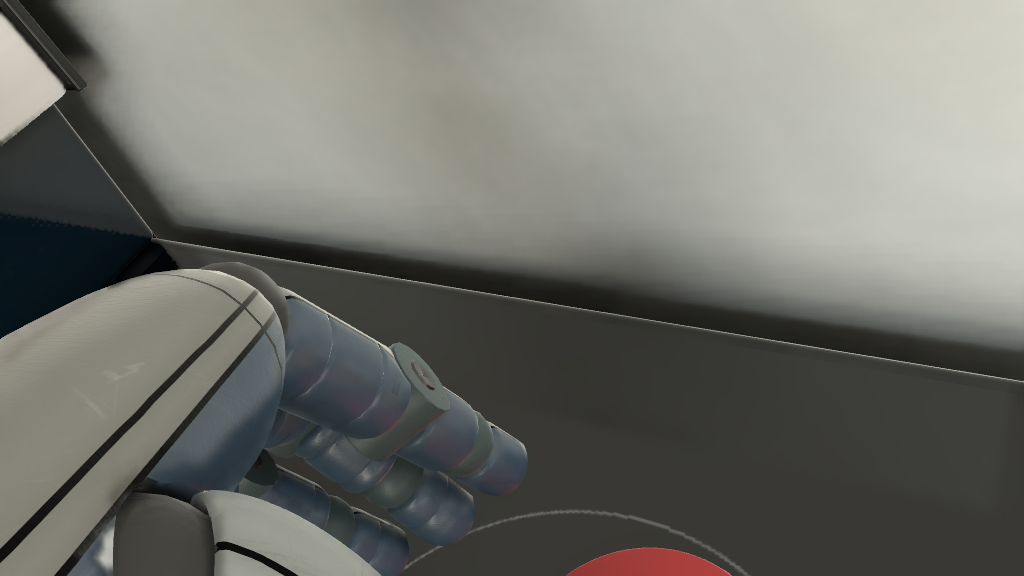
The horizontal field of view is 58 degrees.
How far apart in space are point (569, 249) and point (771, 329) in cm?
9.8

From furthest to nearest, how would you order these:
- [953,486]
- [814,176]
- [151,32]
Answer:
1. [151,32]
2. [814,176]
3. [953,486]

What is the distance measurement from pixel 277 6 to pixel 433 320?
158mm

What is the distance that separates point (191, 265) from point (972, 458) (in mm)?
422

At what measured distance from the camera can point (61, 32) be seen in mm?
505

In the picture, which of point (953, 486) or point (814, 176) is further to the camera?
point (814, 176)

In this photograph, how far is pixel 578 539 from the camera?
0.332 m

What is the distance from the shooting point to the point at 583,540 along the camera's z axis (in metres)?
0.331

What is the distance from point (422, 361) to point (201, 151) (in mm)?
400

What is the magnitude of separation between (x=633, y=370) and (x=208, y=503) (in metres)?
0.306

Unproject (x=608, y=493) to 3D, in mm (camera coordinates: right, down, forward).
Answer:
(36, 76, 341)

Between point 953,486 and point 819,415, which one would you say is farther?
point 819,415

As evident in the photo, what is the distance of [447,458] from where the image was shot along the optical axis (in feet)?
0.573

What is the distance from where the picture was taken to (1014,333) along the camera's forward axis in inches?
13.48

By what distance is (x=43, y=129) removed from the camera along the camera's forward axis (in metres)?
0.507

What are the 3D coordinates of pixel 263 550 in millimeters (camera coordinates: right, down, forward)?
(-22, 23, 80)

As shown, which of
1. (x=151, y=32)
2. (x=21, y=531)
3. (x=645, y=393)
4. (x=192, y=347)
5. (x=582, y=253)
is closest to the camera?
(x=21, y=531)

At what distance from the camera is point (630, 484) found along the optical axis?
13.43 inches

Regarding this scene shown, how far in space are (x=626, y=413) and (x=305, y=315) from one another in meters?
0.244

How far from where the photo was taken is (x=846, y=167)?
324mm

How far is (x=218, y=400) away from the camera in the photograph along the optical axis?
0.098m

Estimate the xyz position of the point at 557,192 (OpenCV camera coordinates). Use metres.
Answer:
(0.020, -0.042, 0.407)

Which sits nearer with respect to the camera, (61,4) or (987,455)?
(987,455)
